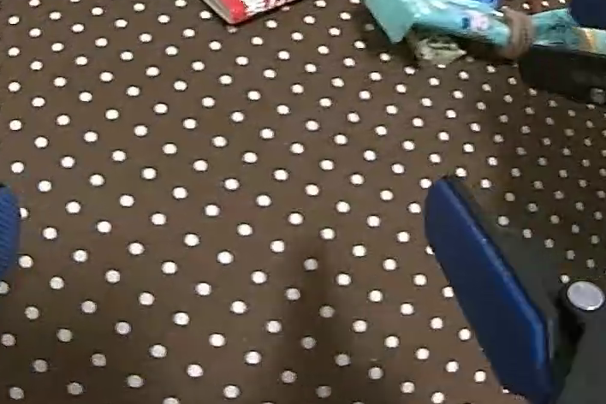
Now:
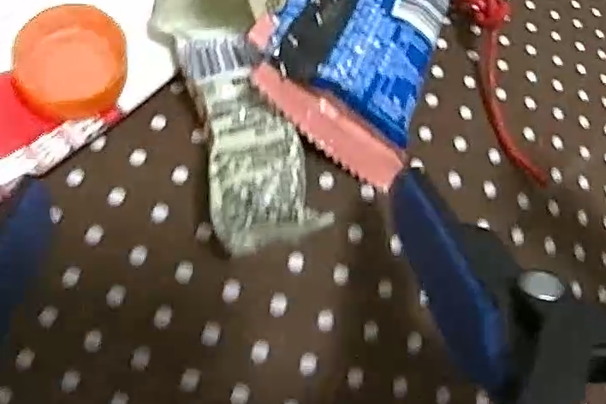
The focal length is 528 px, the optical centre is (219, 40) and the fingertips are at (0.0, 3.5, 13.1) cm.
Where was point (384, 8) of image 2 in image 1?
out of view
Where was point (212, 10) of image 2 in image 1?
out of view
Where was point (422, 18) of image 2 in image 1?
out of view
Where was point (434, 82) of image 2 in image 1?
[506, 1]
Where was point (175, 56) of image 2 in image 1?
out of view
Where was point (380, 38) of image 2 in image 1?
out of view
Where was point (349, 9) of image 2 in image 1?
out of view
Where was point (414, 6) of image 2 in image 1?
out of view
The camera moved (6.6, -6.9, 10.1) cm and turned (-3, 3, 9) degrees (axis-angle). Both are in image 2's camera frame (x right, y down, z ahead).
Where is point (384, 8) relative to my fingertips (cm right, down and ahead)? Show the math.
Match in image 1: out of view, so can't triangulate
Estimated depth ≈ 14.3 cm
Right of the camera = (x − centre x) × depth / focal length = (384 − 219) × 14.3 / 528 = 4.5 cm
Down from the camera = (y − centre y) × depth / focal length = (8 − 40) × 14.3 / 528 = -0.9 cm
Offset = (right, down, depth) − fingertips = (4.5, -0.9, 14.3) − (0.0, 3.5, 13.1) = (4.5, -4.4, 1.2) cm
Would closing now pinch that exact spot? no
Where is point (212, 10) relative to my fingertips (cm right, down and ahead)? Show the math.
Match in image 1: out of view, so can't triangulate
Estimated depth ≈ 14.9 cm
Right of the camera = (x − centre x) × depth / focal length = (212 − 219) × 14.9 / 528 = -0.2 cm
Down from the camera = (y − centre y) × depth / focal length = (10 − 40) × 14.9 / 528 = -0.8 cm
Offset = (right, down, depth) − fingertips = (-0.2, -0.8, 14.9) − (0.0, 3.5, 13.1) = (-0.2, -4.3, 1.8) cm
Would closing now pinch that exact spot? no
